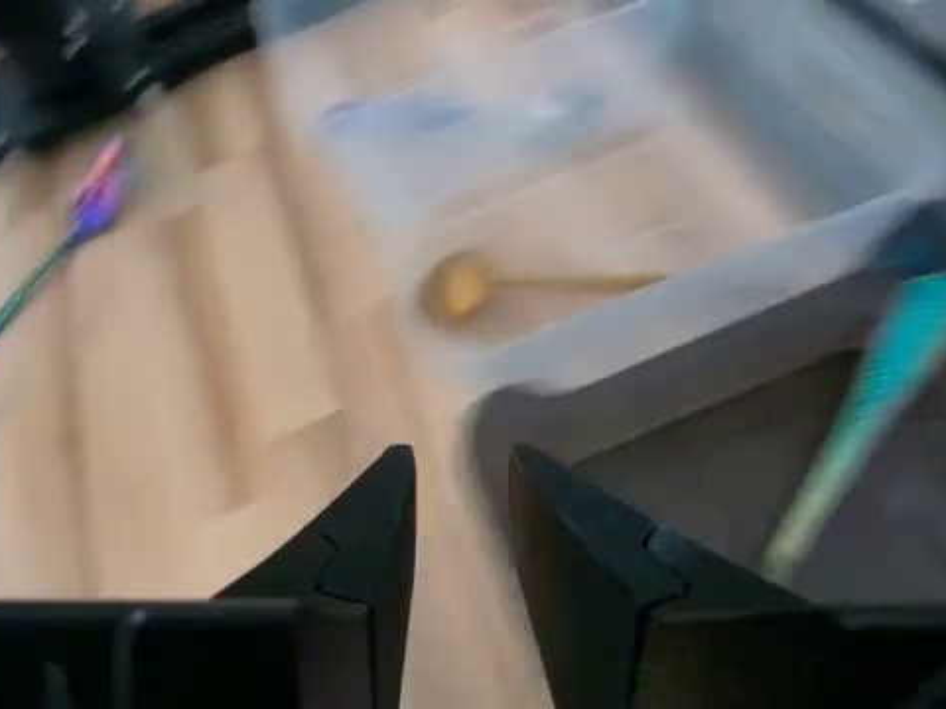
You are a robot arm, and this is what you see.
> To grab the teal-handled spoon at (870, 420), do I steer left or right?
right
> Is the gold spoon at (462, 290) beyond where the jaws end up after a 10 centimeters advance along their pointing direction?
yes
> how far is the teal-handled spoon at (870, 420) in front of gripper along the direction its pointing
about 0.106 meters
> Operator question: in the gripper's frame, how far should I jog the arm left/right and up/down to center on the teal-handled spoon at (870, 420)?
right: 0.151 meters and down: 0.043 meters
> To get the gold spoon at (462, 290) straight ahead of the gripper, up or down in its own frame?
down
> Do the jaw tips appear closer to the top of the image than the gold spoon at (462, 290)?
no
